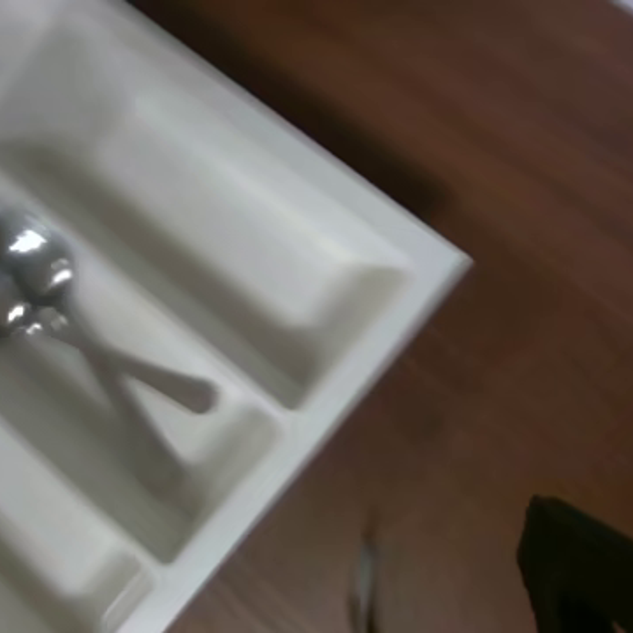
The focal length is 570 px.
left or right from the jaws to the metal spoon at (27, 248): left
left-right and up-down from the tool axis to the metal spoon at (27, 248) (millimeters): left 135, then down 38
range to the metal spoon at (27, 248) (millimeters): 353
